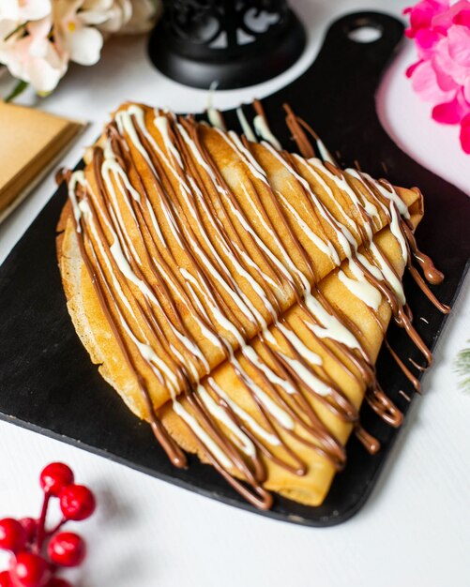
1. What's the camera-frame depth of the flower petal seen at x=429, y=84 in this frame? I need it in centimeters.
62.6 centimeters.
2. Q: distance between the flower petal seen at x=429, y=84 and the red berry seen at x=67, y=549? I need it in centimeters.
32.8 centimeters.
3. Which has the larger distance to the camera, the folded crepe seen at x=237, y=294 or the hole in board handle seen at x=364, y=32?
The hole in board handle.
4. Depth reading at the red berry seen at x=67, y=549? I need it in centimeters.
47.3 centimeters.
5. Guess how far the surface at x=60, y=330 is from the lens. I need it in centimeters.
55.0 centimeters.
